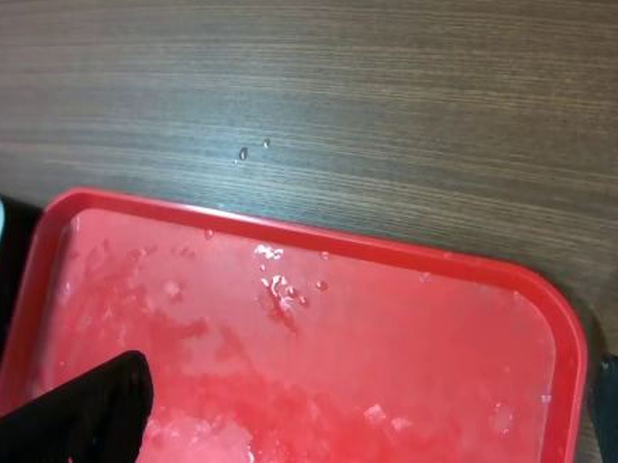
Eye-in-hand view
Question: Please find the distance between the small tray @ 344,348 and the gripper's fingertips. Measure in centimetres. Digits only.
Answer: 20.0

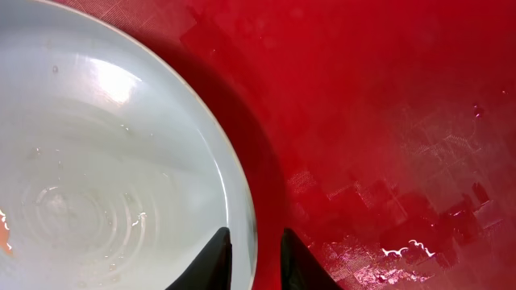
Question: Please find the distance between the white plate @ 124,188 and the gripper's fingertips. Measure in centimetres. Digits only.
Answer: 6.8

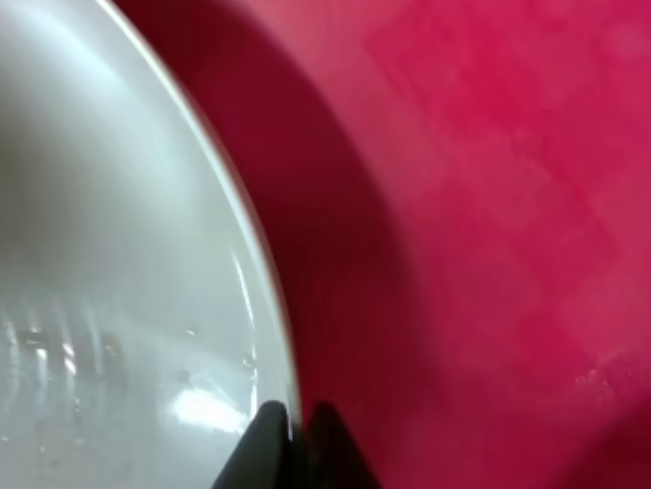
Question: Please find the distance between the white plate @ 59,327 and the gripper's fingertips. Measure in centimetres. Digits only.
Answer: 5.4

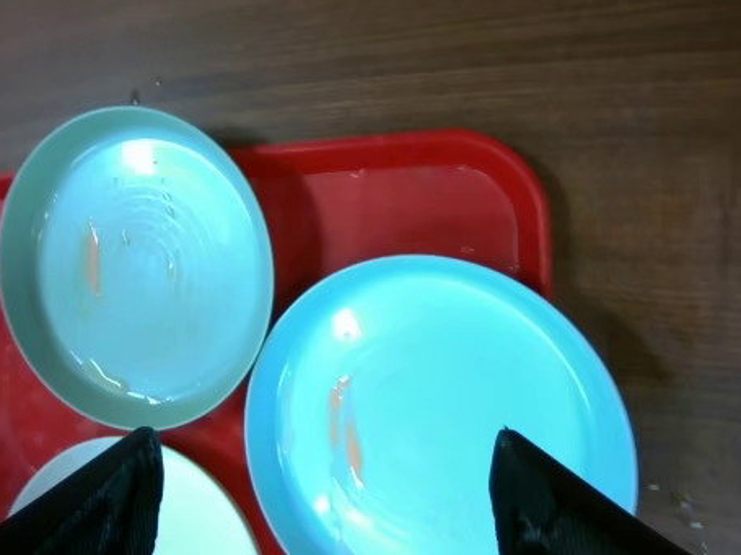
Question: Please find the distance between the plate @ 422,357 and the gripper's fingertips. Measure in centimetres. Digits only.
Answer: 18.2

